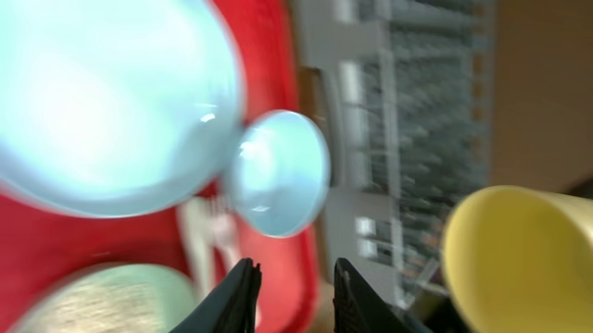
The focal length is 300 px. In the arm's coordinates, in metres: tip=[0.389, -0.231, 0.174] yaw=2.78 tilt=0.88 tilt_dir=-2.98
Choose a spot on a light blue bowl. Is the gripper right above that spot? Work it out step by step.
Light blue bowl: at (276, 176)
Where the gripper would land: (117, 201)
Gap right in the picture ≈ 0.159 m
Gap up in the picture ≈ 0.010 m
Picture right, in the arm's axes = (cos(yaw), sin(yaw)) = (cos(2.78), sin(2.78)) = (-0.935, 0.354)
Picture up, in the arm's axes = (-sin(yaw), cos(yaw)) = (-0.354, -0.935)
Move = gap right · picture right + gap up · picture up = 0.159 · (-0.935, 0.354) + 0.010 · (-0.354, -0.935) = (-0.152, 0.047) m
New position = tip + move = (0.389, -0.231) + (-0.152, 0.047) = (0.237, -0.184) m
Length of the move = √((-0.152)² + 0.047²) = 0.159 m
Lined up (within 0.02 m)? 0.159 ≥ 0.02, so no
